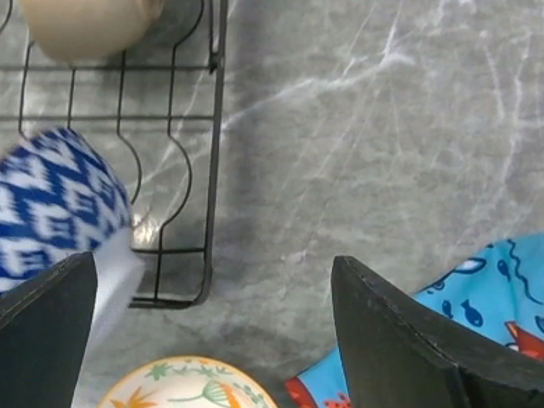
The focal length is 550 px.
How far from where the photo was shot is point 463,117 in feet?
1.298

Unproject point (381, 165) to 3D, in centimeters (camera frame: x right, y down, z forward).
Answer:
(7.6, -2.7, 39.0)

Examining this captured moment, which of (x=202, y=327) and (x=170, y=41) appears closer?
(x=202, y=327)

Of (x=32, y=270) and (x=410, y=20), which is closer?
(x=32, y=270)

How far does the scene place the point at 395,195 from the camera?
1.268 ft

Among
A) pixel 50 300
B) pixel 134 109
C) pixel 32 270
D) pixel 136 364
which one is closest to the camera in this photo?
pixel 50 300

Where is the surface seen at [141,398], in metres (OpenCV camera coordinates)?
(-0.082, 0.122, 0.338)

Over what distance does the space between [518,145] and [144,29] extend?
0.265 meters

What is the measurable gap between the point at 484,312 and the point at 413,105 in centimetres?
14.9

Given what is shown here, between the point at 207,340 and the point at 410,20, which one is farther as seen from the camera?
the point at 410,20

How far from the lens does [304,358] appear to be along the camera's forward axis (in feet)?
1.211

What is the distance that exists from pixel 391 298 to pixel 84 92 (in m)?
0.343

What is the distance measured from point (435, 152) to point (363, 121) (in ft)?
0.178

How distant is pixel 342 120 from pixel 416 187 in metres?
0.069

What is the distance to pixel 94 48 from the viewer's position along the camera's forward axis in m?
0.327

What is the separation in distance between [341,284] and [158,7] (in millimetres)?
269

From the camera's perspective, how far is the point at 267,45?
40.4 centimetres

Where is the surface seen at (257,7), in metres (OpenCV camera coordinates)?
(-0.011, -0.147, 0.408)

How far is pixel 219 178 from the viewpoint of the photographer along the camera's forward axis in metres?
0.387

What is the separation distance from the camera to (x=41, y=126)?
1.284 ft

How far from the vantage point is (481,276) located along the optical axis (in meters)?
0.372

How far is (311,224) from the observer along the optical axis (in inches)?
15.07

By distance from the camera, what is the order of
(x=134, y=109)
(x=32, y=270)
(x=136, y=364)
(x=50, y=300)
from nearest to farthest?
1. (x=50, y=300)
2. (x=32, y=270)
3. (x=136, y=364)
4. (x=134, y=109)
